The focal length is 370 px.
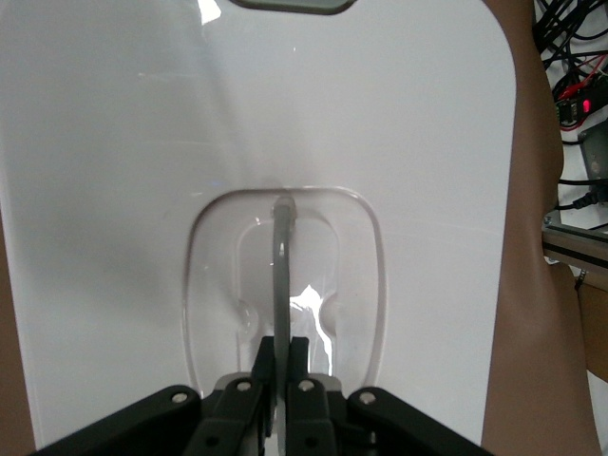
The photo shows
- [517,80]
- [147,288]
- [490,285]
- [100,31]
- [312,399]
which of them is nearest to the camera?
[312,399]

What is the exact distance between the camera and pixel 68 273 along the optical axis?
175 millimetres

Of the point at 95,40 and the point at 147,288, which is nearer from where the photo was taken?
the point at 95,40

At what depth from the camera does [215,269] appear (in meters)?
0.19

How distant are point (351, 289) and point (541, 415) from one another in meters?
0.59

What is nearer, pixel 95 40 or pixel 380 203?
pixel 95 40

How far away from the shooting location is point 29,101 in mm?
154

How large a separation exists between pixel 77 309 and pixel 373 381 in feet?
0.54

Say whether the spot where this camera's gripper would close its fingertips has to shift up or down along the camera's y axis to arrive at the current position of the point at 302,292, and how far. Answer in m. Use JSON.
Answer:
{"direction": "up", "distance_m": 0.030}

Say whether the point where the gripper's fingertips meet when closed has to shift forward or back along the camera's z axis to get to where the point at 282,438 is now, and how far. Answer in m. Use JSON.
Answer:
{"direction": "back", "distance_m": 0.026}

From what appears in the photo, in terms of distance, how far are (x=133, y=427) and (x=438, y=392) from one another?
18.6 cm

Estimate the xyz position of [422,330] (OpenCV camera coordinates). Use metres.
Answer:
(0.069, 0.059, 0.219)

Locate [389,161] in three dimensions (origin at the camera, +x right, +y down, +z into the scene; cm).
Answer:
(4.5, -3.8, 19.8)

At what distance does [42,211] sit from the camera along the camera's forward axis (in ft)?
0.54

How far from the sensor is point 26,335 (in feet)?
0.56

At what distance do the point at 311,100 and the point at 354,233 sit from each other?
0.242ft

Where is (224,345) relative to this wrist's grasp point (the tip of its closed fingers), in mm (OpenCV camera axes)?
(-34, -2, 32)

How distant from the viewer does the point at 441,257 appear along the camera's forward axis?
0.21 metres

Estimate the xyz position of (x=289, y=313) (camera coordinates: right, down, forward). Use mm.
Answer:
(-7, 34, 154)

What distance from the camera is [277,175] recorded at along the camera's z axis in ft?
0.62

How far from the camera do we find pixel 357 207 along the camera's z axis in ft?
0.66

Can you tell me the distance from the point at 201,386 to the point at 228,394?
96 millimetres

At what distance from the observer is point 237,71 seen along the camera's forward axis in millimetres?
173

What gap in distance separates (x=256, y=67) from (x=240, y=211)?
7.0cm

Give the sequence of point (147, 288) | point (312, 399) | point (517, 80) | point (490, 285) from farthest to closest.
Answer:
point (517, 80), point (490, 285), point (147, 288), point (312, 399)

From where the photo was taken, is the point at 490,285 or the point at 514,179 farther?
the point at 514,179

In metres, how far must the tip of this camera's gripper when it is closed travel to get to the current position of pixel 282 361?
0.02
